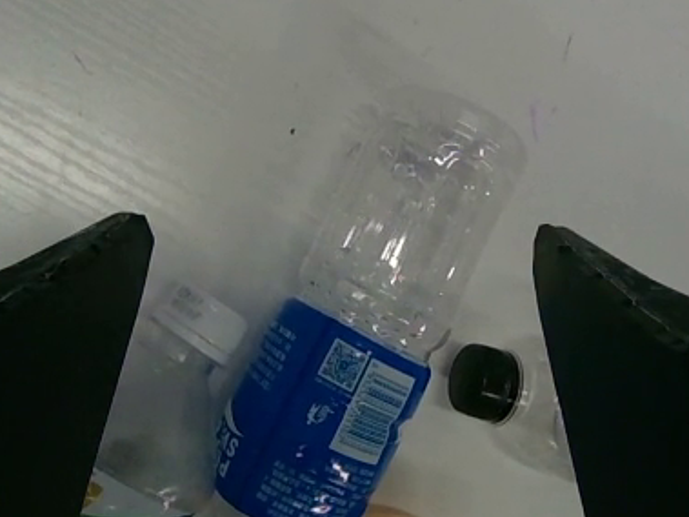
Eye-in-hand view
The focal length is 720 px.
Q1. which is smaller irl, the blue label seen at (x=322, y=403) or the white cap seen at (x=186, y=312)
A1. The white cap.

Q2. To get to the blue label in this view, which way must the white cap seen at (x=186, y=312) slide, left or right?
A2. Right.

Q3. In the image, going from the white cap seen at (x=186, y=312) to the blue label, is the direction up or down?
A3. Down.

